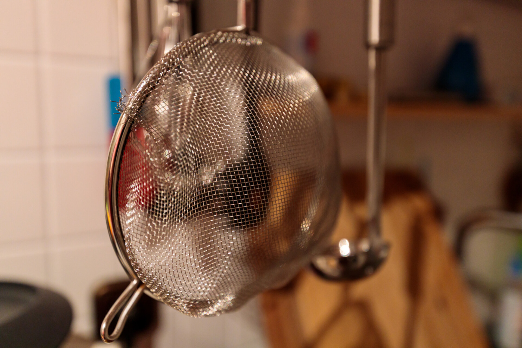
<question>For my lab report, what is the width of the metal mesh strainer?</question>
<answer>approximately 15.7 centimetres</answer>
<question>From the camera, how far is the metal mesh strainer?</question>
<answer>approximately 26.3 centimetres</answer>
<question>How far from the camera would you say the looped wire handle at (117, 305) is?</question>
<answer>approximately 23.7 centimetres</answer>
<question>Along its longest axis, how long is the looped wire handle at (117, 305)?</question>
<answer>approximately 3.4 centimetres</answer>
